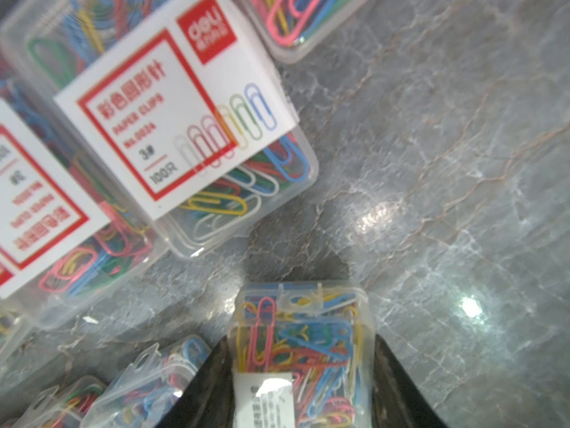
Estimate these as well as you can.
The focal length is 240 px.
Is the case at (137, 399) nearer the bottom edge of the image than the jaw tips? Yes
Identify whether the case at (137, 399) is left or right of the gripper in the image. Left
